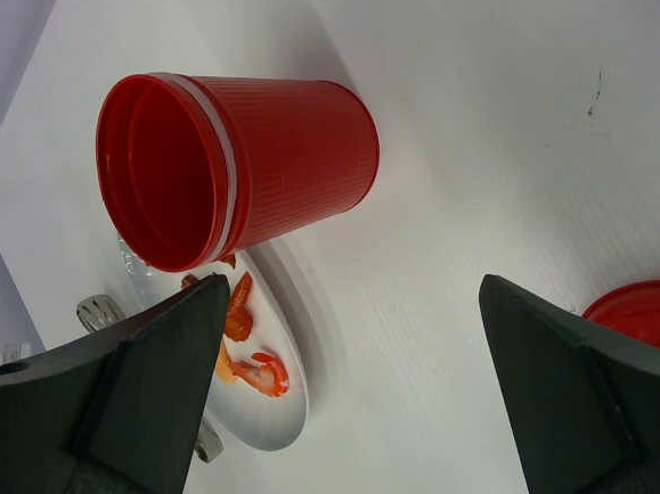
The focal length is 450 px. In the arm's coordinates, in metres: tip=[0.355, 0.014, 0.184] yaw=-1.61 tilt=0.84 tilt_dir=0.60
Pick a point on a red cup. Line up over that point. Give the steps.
Red cup: at (214, 164)
Where the gripper would land: (502, 203)
Gap right in the image ≈ -0.087 m
Gap up in the image ≈ 0.034 m
Image right, in the arm's axes = (cos(yaw), sin(yaw)) = (cos(-1.61), sin(-1.61)) = (-0.039, -0.999)
Image up, in the arm's axes = (-sin(yaw), cos(yaw)) = (0.999, -0.039)
Move = gap right * image right + gap up * image up = -0.087 * (-0.039, -0.999) + 0.034 * (0.999, -0.039) = (0.037, 0.086) m
New position = tip + move = (0.355, 0.014) + (0.037, 0.086) = (0.392, 0.100) m
Length of the move = sqrt(0.037^2 + 0.086^2) = 0.094 m
Lined up before the move (within 0.02 m)? 0.094 >= 0.02, so no
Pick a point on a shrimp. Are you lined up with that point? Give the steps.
Shrimp: at (268, 379)
Where the gripper would land: (502, 203)
Gap right in the image ≈ -0.212 m
Gap up in the image ≈ -0.194 m
Image right, in the arm's axes = (cos(yaw), sin(yaw)) = (cos(-1.61), sin(-1.61)) = (-0.039, -0.999)
Image up, in the arm's axes = (-sin(yaw), cos(yaw)) = (0.999, -0.039)
Move = gap right * image right + gap up * image up = -0.212 * (-0.039, -0.999) + (-0.194) * (0.999, -0.039) = (-0.186, 0.219) m
New position = tip + move = (0.355, 0.014) + (-0.186, 0.219) = (0.169, 0.233) m
Length of the move = sqrt((-0.186)^2 + 0.219^2) = 0.287 m
Lined up (within 0.02 m)? 0.287 >= 0.02, so no
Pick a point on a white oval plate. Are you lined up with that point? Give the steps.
White oval plate: at (268, 422)
Where the gripper would land: (502, 203)
Gap right in the image ≈ -0.214 m
Gap up in the image ≈ -0.244 m
Image right, in the arm's axes = (cos(yaw), sin(yaw)) = (cos(-1.61), sin(-1.61)) = (-0.039, -0.999)
Image up, in the arm's axes = (-sin(yaw), cos(yaw)) = (0.999, -0.039)
Move = gap right * image right + gap up * image up = -0.214 * (-0.039, -0.999) + (-0.244) * (0.999, -0.039) = (-0.235, 0.223) m
New position = tip + move = (0.355, 0.014) + (-0.235, 0.223) = (0.120, 0.237) m
Length of the move = sqrt((-0.235)^2 + 0.223^2) = 0.324 m
Lined up (within 0.02 m)? 0.324 >= 0.02, so no
